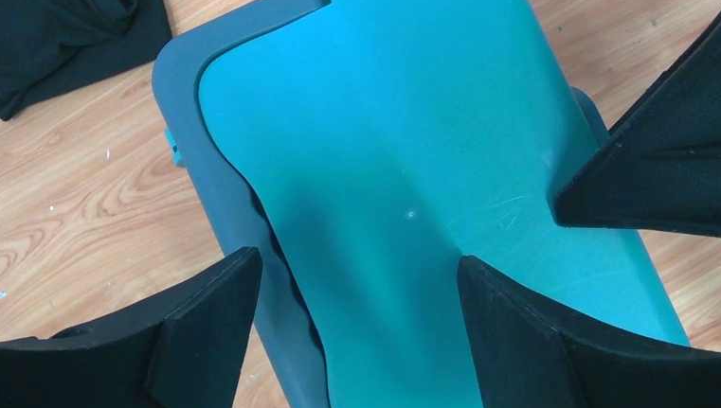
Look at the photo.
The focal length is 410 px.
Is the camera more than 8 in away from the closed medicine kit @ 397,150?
no
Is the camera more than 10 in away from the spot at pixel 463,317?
no
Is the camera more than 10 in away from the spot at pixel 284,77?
no
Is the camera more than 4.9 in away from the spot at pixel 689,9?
yes
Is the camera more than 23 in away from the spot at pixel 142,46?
no
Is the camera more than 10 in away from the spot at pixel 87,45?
yes
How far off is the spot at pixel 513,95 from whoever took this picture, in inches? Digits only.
6.0
